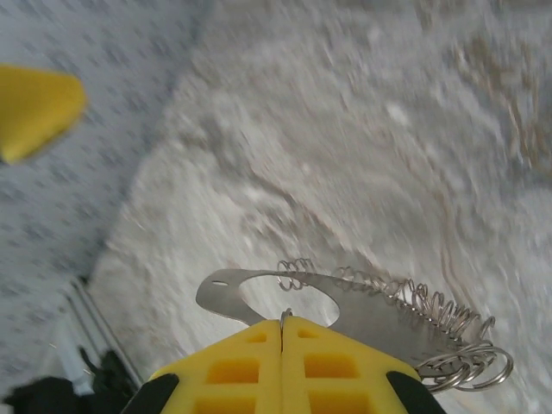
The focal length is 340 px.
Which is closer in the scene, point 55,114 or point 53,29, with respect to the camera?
point 55,114

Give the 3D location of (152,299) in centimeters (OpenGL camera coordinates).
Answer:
(-19.0, -14.0, -50.9)

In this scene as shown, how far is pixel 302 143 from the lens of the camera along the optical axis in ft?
1.332

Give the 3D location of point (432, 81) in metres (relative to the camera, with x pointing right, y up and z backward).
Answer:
(0.152, 0.123, -0.326)

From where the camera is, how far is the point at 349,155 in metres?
0.362

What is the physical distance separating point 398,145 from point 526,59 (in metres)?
0.122

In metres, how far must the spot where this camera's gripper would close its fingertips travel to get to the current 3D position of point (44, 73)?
0.183

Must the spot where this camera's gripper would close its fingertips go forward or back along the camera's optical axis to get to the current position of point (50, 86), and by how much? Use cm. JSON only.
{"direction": "forward", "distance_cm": 8.4}

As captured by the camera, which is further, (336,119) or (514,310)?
(336,119)

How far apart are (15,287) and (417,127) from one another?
0.716 metres

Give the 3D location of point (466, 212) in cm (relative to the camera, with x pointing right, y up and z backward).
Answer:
(15.8, -0.4, -28.0)

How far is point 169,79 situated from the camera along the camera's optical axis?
674mm

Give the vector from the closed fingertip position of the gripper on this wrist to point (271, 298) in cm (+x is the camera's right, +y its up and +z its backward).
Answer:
(-0.8, -6.7, -28.5)

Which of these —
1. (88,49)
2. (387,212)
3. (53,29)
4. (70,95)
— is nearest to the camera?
(70,95)

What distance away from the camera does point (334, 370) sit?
7.2cm

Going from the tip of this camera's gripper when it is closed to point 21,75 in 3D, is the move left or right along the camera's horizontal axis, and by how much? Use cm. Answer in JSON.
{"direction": "left", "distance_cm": 13.5}

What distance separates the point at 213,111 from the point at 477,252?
416mm

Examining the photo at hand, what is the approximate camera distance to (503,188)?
26.8 cm

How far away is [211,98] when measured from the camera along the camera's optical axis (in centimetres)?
54.4

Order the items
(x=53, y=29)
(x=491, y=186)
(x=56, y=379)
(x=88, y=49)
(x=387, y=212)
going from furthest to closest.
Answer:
(x=88, y=49)
(x=53, y=29)
(x=56, y=379)
(x=387, y=212)
(x=491, y=186)

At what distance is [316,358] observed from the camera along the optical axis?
0.071 meters

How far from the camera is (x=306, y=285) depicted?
35.4 cm

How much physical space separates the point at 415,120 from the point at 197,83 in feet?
1.301

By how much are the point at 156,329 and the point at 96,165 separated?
34.1cm

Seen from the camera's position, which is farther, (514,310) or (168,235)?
(168,235)

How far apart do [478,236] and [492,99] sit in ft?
0.397

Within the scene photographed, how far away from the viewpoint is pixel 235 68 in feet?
1.728
